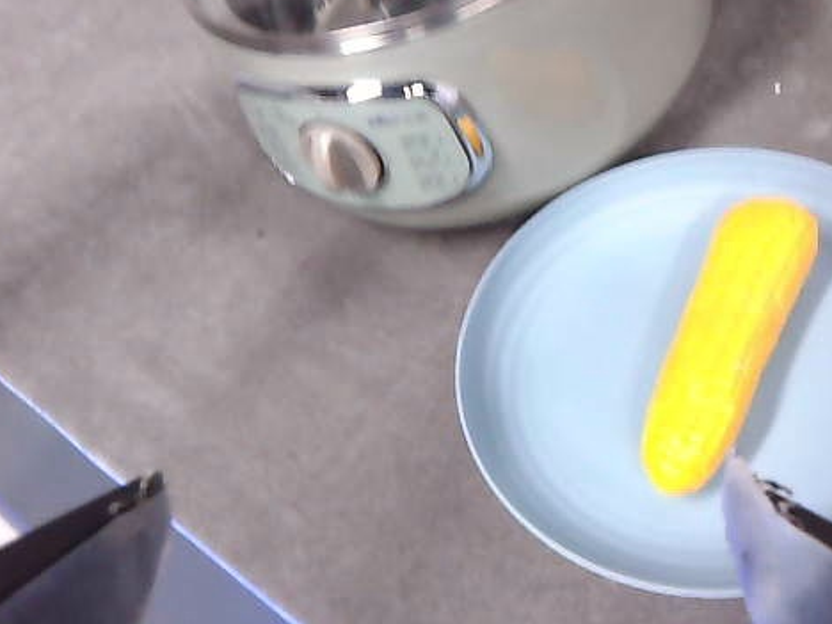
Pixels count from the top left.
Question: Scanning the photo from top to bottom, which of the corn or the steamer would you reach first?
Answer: the steamer

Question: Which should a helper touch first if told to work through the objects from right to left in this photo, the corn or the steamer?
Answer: the corn

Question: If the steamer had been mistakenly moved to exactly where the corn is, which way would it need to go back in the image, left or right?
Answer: left

